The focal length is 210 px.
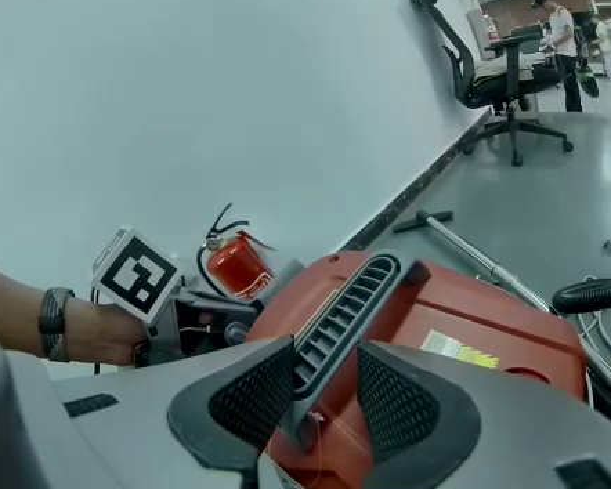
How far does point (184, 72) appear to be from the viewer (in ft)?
1.431

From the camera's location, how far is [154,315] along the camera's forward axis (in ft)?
0.539

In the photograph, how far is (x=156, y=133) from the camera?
1.501ft

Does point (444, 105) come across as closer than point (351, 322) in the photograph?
No

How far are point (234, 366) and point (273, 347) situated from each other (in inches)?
1.03

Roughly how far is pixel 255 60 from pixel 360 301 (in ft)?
2.417

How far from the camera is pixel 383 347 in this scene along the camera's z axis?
0.309ft

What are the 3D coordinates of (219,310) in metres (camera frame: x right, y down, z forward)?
(-0.098, 0.074, 0.226)

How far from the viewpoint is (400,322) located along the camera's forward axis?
0.136 metres

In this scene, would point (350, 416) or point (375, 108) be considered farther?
point (375, 108)

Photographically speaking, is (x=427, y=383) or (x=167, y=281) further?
(x=167, y=281)

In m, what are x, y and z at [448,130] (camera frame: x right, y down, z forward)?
(0.885, -0.718, 1.025)

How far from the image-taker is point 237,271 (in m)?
0.521

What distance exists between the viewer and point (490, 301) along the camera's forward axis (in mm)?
107

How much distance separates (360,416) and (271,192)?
62.4 centimetres

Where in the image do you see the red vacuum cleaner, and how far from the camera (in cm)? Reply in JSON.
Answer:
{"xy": [490, 330], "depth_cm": 9.7}

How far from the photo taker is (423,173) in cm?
97.0

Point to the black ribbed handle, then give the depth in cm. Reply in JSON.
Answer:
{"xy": [344, 304], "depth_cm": 12.3}

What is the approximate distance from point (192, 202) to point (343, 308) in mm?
570
